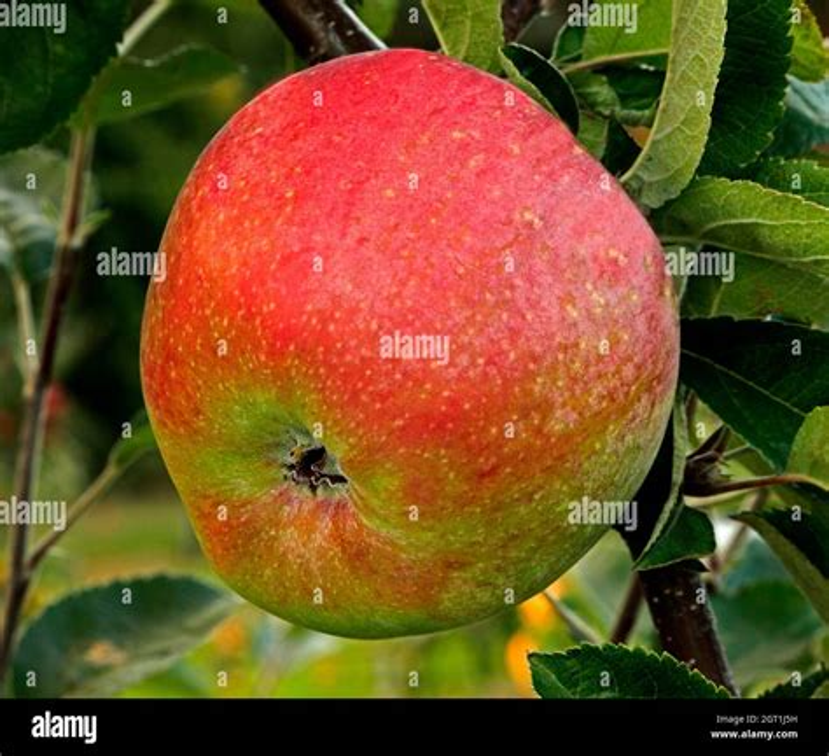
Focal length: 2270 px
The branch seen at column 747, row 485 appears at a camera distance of 14 in.
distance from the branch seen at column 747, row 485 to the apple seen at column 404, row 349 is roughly 3 in
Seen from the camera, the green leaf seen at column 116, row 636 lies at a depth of 19 in.
